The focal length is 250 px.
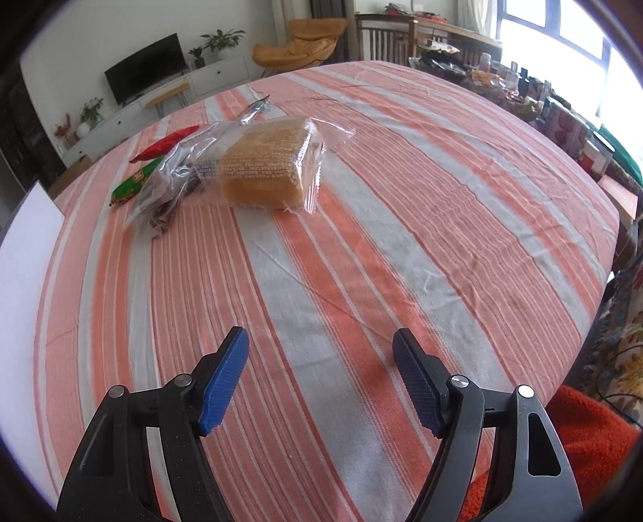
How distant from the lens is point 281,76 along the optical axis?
457 millimetres

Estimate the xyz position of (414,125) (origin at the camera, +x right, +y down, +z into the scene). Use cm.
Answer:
(11.9, -17.2, 25.3)

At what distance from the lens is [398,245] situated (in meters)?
0.159

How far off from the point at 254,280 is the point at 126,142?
0.556m

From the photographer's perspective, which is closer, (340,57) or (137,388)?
(137,388)

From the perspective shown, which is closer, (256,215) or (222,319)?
(222,319)

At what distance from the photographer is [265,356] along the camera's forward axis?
0.128 meters

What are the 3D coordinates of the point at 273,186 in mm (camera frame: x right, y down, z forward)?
(-30, -54, 161)

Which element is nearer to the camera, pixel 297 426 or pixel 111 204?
pixel 297 426

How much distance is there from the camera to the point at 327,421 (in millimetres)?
106

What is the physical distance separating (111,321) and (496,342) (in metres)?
0.278

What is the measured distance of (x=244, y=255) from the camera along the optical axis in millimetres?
168

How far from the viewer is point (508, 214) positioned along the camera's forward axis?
165 millimetres

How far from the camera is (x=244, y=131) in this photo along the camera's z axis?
0.173 m

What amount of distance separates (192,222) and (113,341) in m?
0.124

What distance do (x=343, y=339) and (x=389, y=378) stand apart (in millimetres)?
33

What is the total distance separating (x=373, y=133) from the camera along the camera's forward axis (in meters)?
0.245

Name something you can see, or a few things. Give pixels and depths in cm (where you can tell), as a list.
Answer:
- clear wrapper (269, 169)
- worktop (362, 241): 16.4 cm
- green packet (135, 183): 23.1 cm
- red packet (169, 145)
